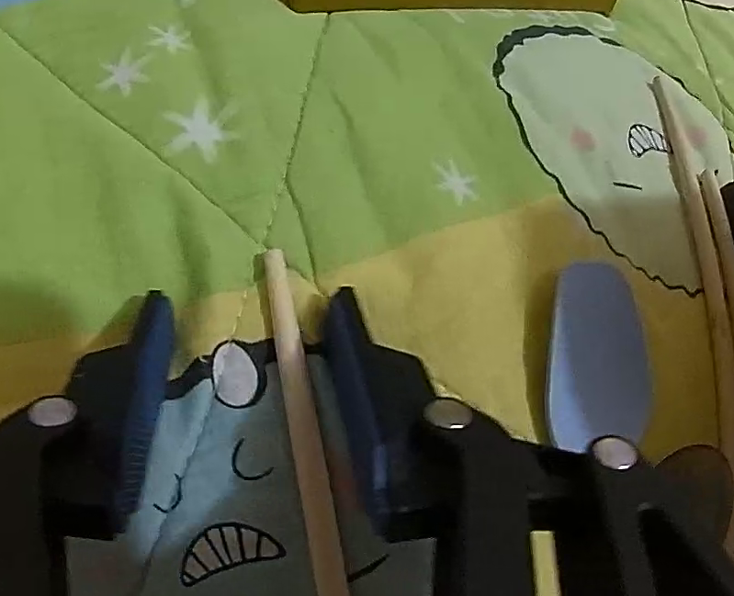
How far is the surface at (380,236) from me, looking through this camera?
The distance from the camera to the surface at (380,236) is 13.9 cm.
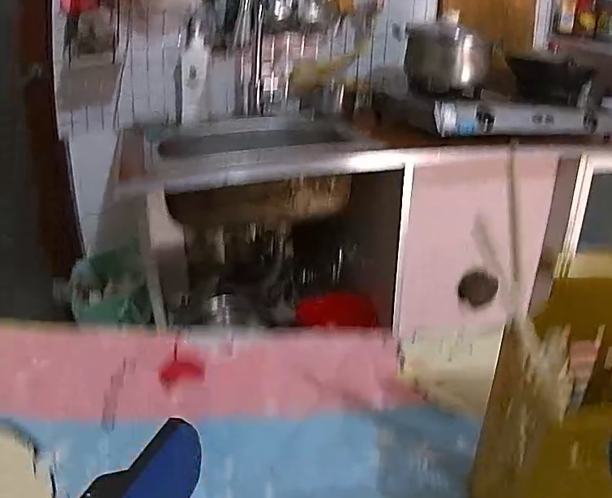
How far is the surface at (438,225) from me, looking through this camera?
The distance from the camera to the surface at (438,225) is 121.5 cm.
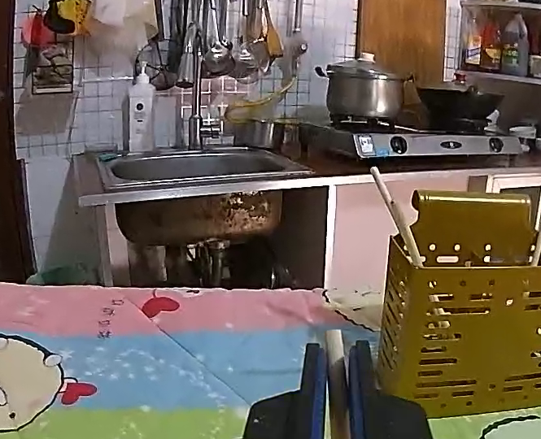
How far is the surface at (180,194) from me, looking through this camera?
The distance from the camera to the surface at (180,194) is 109.9 cm.
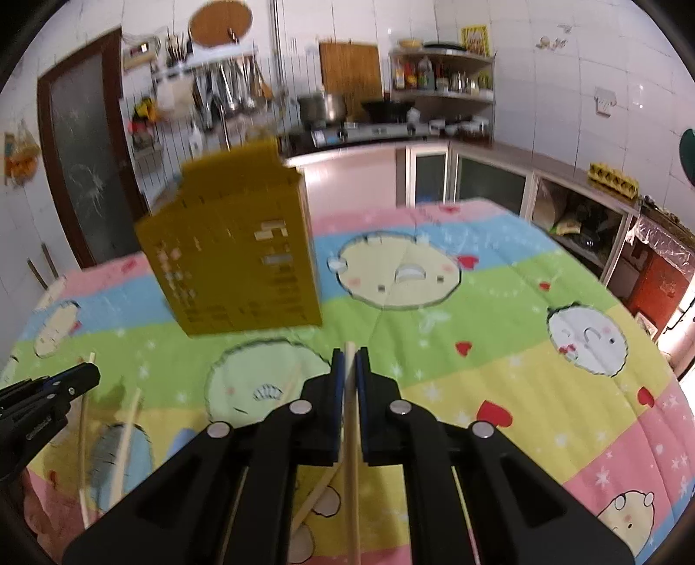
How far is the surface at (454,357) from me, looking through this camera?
The distance from the camera to the surface at (454,357) is 19.7 cm.
